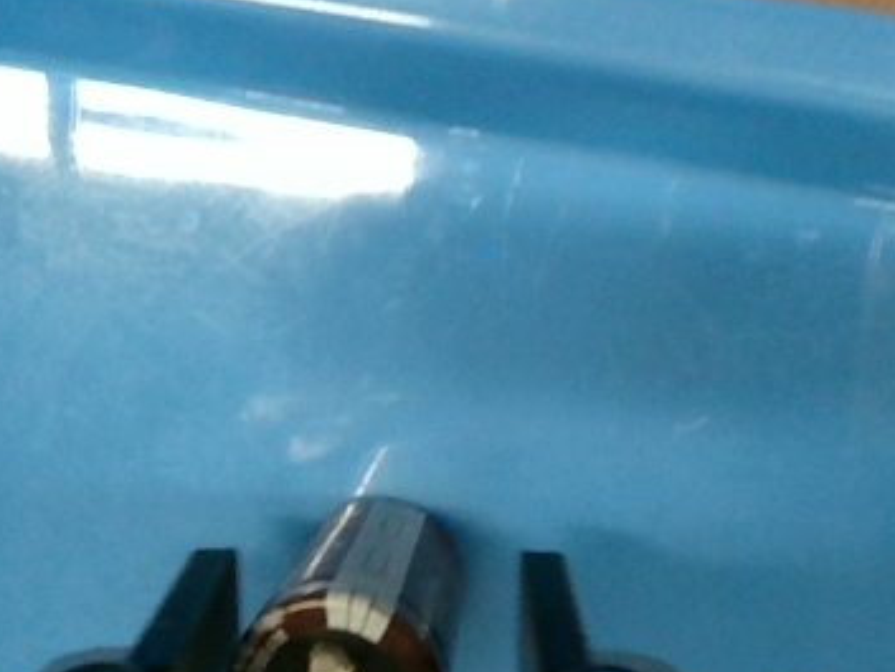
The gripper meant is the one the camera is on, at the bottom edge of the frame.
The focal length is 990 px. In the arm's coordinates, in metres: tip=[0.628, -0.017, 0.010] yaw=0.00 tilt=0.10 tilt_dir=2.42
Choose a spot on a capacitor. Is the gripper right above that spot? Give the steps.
Capacitor: at (356, 655)
Spot straight below the gripper: (374, 641)
Error right in the picture ≈ 0.003 m
Error up in the picture ≈ 0.013 m
Picture right, in the arm's axes = (cos(yaw), sin(yaw)) = (cos(0.00), sin(0.00)) = (1.000, 0.000)
Picture up, in the arm's axes = (-sin(yaw), cos(yaw)) = (0.000, 1.000)
Move = error right · picture right + error up · picture up = 0.003 · (1.000, 0.000) + 0.013 · (0.000, 1.000) = (0.003, 0.013) m
New position = tip + move = (0.628, -0.017) + (0.003, 0.013) = (0.631, -0.004) m
Distance to move = √(0.003² + 0.013²) = 0.013 m
Lined up (within 0.02 m)? 0.013 < 0.02, so yes
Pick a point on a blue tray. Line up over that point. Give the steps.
Blue tray: at (632, 287)
Spot straight below the gripper: (374, 641)
Error right in the picture ≈ 0.045 m
Error up in the picture ≈ 0.058 m
Picture right, in the arm's axes = (cos(yaw), sin(yaw)) = (cos(0.00), sin(0.00)) = (1.000, 0.000)
Picture up, in the arm's axes = (-sin(yaw), cos(yaw)) = (0.000, 1.000)
Move = error right · picture right + error up · picture up = 0.045 · (1.000, 0.000) + 0.058 · (0.000, 1.000) = (0.045, 0.058) m
New position = tip + move = (0.628, -0.017) + (0.045, 0.058) = (0.673, 0.041) m
Distance to move = √(0.045² + 0.058²) = 0.073 m
Lined up before the move (within 0.02 m)? 0.073 ≥ 0.02, so no
